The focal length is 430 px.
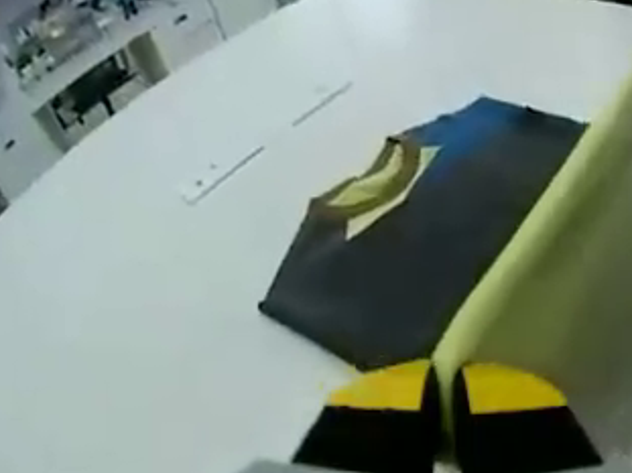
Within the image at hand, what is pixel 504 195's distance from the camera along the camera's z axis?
354mm

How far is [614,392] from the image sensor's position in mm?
211

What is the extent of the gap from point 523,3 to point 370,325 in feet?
2.268

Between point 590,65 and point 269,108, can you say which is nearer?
point 590,65

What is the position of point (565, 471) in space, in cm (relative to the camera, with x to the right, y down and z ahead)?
(4.1, 4.5, 6.0)

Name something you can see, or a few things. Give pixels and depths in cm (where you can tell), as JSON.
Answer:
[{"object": "pale yellow garment", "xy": [574, 195]}, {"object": "white table", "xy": [116, 317], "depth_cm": 45.4}]

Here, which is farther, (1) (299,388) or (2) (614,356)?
(1) (299,388)

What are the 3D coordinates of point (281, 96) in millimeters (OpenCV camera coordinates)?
(-63, -221, 671)

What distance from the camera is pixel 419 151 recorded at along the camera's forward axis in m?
0.439

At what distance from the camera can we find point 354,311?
1.090 ft

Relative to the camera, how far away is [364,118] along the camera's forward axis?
21.17 inches

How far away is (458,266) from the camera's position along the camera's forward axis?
32.4cm

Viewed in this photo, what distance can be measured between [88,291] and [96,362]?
128 millimetres

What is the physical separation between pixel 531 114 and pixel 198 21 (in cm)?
224.1

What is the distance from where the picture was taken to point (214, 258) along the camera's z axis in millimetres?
456

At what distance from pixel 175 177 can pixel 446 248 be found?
1.420 feet

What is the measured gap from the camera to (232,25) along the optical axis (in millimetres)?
2276

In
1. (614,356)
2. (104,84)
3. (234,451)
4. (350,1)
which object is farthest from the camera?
(104,84)
